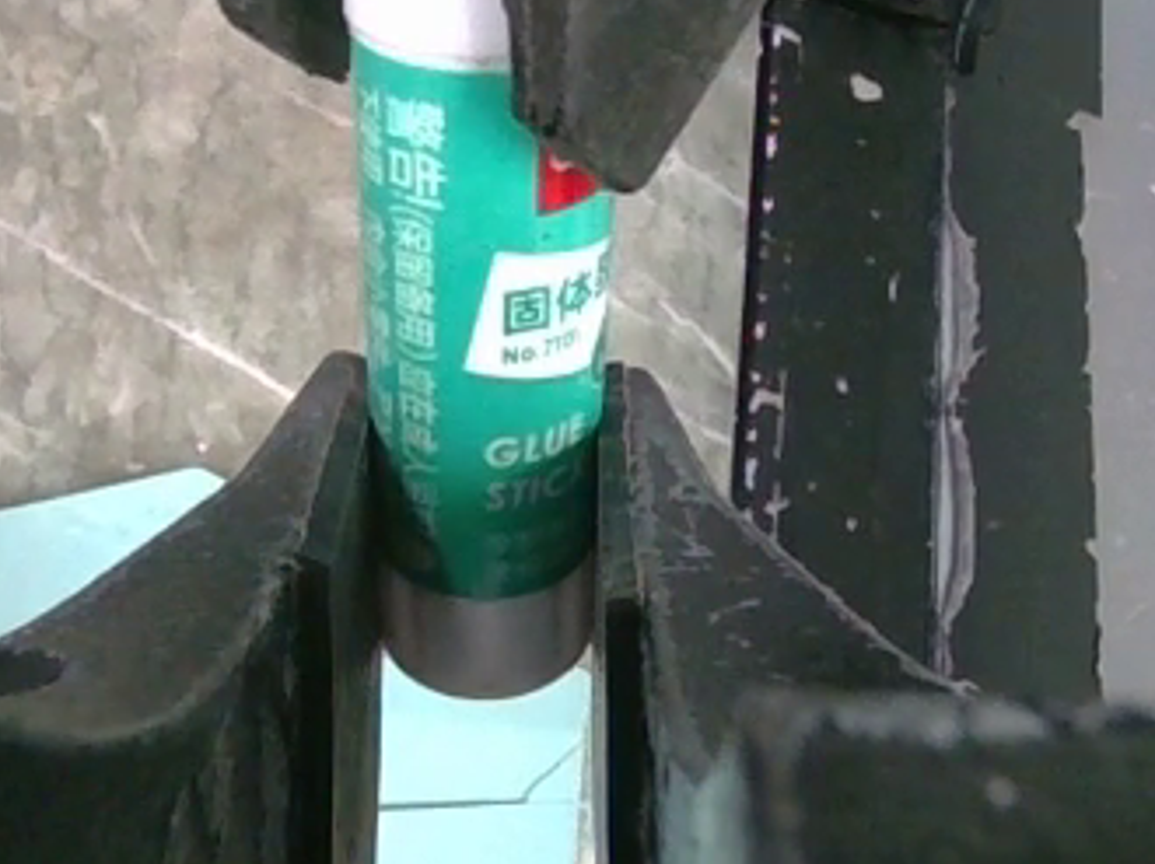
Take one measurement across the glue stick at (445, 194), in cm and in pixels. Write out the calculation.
Real size ≈ 1.7 cm
Endpoints: (363, 200), (597, 185)
Apparent size = √((597 − 363)² + (200 − 185)²) = 234 px
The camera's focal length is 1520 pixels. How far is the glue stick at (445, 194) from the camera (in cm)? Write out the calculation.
Depth = focal length × real size ÷ apparent size = 1520 × 1.7 ÷ 234 = 11.0 cm
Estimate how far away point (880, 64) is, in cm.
49.8
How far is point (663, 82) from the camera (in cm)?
10.0
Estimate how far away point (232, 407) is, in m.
0.396
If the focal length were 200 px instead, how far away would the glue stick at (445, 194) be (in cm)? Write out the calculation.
Depth = focal length × real size ÷ apparent size = 200 × 1.7 ÷ 234 = 1.5 cm
